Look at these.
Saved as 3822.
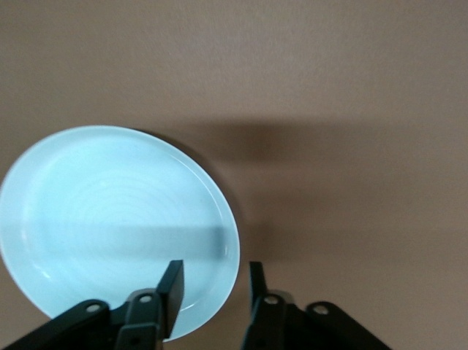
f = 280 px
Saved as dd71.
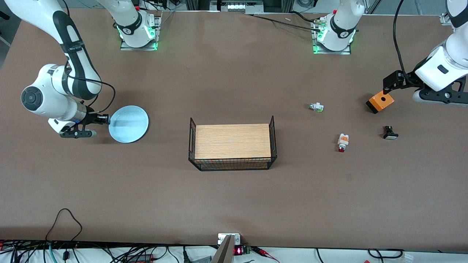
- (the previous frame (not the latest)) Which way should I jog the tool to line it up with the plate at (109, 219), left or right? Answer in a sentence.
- The plate at (109, 219) lies to the gripper's left.
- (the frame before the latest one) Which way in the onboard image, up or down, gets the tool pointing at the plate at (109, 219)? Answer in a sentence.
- For the fingers to point right at the plate at (109, 219), the wrist-cam view says move up.
